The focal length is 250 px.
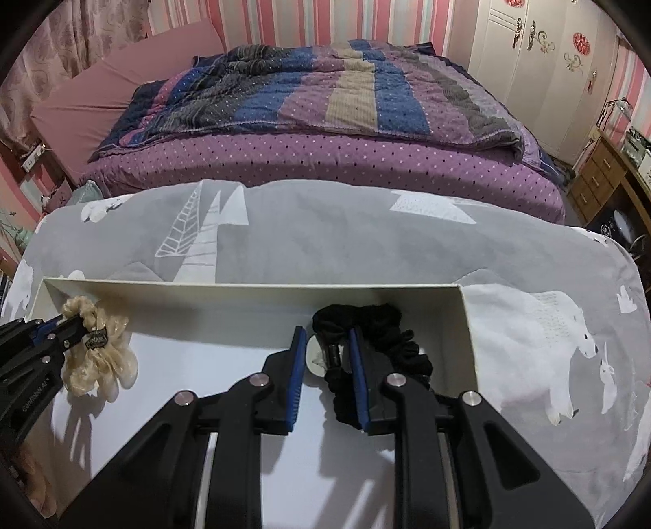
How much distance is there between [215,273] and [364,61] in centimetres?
145.7

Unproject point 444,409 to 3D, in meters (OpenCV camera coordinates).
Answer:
(0.036, 0.043, 0.061)

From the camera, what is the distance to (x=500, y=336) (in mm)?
127

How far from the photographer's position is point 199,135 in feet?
2.446

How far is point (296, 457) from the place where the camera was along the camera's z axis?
0.099 meters

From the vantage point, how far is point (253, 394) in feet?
0.221

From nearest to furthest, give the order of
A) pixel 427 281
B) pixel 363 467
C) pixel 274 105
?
pixel 363 467, pixel 427 281, pixel 274 105

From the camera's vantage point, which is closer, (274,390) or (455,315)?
(274,390)

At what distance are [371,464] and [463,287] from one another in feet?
0.391

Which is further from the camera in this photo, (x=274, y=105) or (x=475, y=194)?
(x=274, y=105)

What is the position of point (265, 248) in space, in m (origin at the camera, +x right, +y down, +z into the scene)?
(-0.039, -0.012, 0.161)

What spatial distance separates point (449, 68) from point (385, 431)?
202.4cm

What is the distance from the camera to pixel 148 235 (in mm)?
172

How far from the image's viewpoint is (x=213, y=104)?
791 millimetres

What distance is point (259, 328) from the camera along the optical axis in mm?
131

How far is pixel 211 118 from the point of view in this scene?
2.408 ft

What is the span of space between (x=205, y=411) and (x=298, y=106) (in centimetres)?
88.0
